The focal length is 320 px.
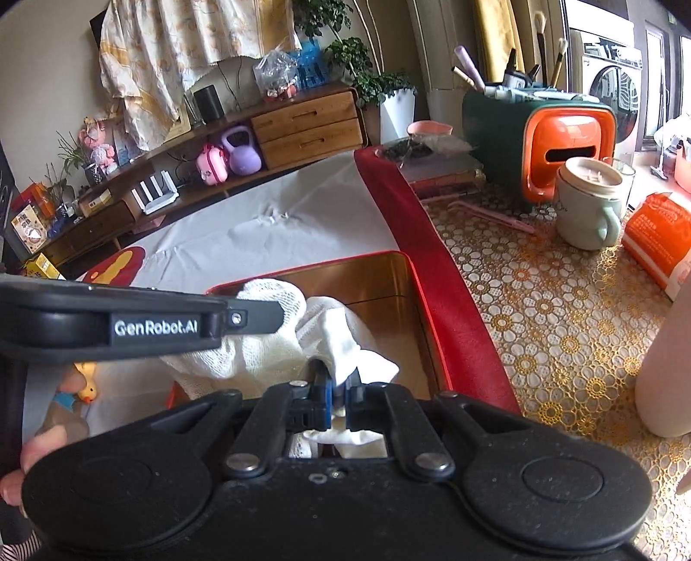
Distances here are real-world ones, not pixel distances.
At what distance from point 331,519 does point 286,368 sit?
0.122 meters

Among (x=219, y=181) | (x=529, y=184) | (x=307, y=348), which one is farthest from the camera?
(x=219, y=181)

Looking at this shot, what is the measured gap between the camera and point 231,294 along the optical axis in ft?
0.861

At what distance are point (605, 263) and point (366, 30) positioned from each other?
1.539m

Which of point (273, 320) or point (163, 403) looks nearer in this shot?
point (273, 320)

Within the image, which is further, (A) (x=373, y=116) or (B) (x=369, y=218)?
(A) (x=373, y=116)

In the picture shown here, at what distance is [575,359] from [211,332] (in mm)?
254

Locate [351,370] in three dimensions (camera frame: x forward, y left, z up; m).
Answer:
(0.134, -0.005, -0.033)

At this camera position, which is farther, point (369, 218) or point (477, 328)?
point (369, 218)

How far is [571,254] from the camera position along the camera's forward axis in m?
0.276

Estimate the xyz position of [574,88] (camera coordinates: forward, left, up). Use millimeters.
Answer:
(915, -1041, 909)

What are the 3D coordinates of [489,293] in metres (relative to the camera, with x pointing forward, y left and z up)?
(0.272, -0.136, 0.000)

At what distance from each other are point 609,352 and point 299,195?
433mm

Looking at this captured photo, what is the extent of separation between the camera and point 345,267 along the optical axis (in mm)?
257

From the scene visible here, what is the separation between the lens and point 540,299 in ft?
0.823

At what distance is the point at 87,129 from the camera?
4.170ft

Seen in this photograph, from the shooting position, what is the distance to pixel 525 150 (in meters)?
0.271

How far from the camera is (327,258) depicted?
357mm

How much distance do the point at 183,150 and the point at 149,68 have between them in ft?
1.856

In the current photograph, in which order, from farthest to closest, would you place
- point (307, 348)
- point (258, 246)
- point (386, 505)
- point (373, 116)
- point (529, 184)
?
point (373, 116), point (258, 246), point (529, 184), point (307, 348), point (386, 505)

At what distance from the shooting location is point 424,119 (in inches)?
60.97

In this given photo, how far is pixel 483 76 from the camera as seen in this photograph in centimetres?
108.2

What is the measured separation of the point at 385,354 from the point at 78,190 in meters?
2.347
